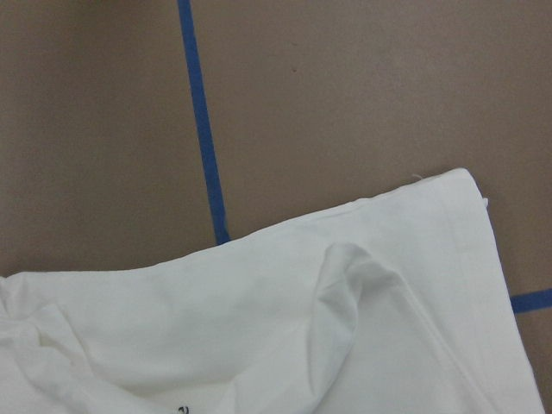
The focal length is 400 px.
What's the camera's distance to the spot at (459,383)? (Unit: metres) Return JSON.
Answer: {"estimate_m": 0.220}
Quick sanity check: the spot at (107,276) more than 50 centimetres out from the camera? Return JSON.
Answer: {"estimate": false}
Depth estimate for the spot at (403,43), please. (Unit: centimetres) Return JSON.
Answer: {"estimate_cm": 27.9}
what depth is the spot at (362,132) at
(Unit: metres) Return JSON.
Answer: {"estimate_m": 0.268}
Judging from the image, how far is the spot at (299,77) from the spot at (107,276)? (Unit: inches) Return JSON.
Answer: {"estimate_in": 7.5}
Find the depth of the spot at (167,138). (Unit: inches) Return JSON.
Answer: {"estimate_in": 11.4}
